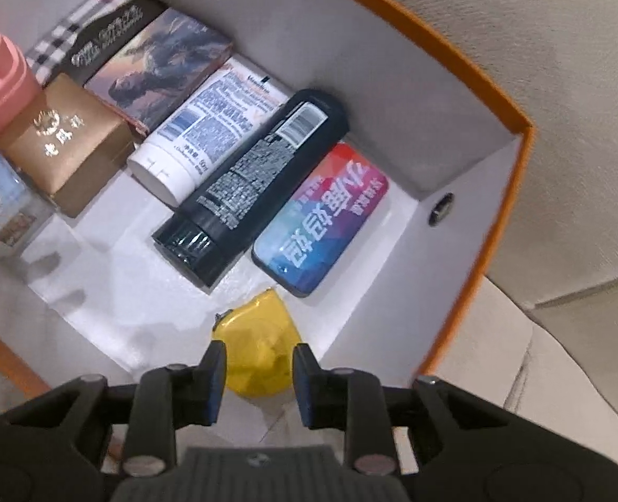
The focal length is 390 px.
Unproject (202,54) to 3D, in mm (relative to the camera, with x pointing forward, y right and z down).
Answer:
(206, -60, -115)

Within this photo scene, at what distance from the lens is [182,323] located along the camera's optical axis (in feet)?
0.65

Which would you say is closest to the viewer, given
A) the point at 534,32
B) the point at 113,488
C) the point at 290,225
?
the point at 113,488

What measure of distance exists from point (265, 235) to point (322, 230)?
0.03 metres

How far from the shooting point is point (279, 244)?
0.21 meters

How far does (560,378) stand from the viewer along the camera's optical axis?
24.1cm

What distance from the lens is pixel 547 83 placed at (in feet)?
0.43

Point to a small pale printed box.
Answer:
(13, 216)

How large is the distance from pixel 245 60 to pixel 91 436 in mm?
224

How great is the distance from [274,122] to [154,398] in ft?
0.57

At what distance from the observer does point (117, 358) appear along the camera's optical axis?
0.19 meters

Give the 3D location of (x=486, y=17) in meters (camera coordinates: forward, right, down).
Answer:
(0.127, 0.072, -0.092)

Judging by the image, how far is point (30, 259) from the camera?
19.0cm

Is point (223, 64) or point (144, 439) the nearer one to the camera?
point (144, 439)

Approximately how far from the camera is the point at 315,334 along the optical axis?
21.6 cm

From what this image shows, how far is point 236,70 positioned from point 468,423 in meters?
0.22

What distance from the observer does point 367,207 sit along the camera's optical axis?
0.726ft

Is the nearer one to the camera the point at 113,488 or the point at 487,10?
the point at 113,488
